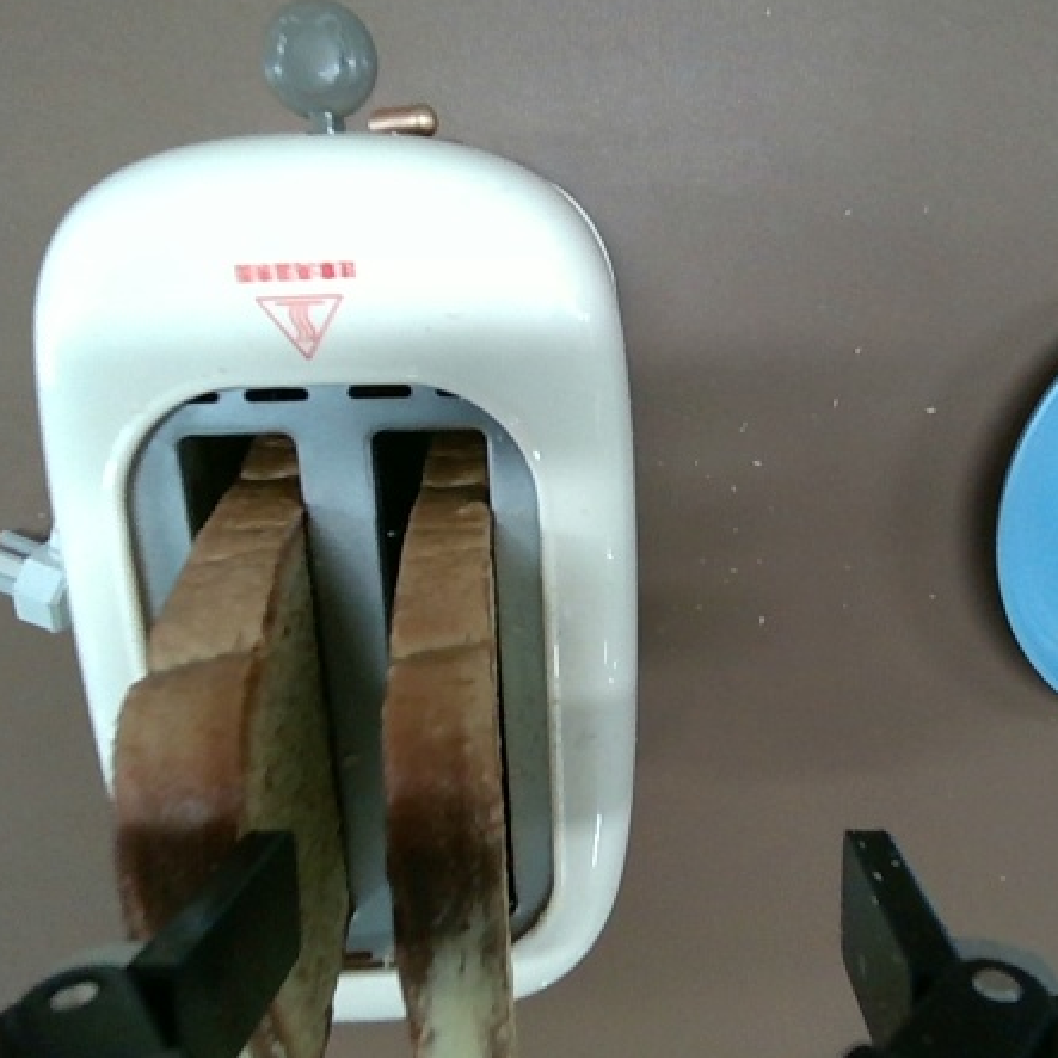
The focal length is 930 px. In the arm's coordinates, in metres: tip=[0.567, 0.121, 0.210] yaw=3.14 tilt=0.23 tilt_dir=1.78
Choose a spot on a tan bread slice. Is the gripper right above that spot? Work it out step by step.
Tan bread slice: pixel (445, 825)
Where the gripper would land: (574, 693)
Gap right in the picture: about -0.019 m
Gap up in the picture: about 0.017 m (measured parallel to the ground, though from here the point appears below the landing spot)
Picture right, in the arm's axes = (cos(yaw), sin(yaw)) = (cos(3.14), sin(3.14)) = (-1.000, 0.002)
Picture up, in the arm's axes = (-sin(yaw), cos(yaw)) = (-0.002, -1.000)
Move = gap right * picture right + gap up * picture up = -0.019 * (-1.000, 0.002) + 0.017 * (-0.002, -1.000) = (0.019, -0.017) m
Goal = tip + move = (0.567, 0.121) + (0.019, -0.017) = (0.586, 0.104) m
Length of the move = sqrt(0.019^2 + (-0.017)^2) = 0.025 m
Lined up (within 0.02 m)? 0.025 >= 0.02, so no
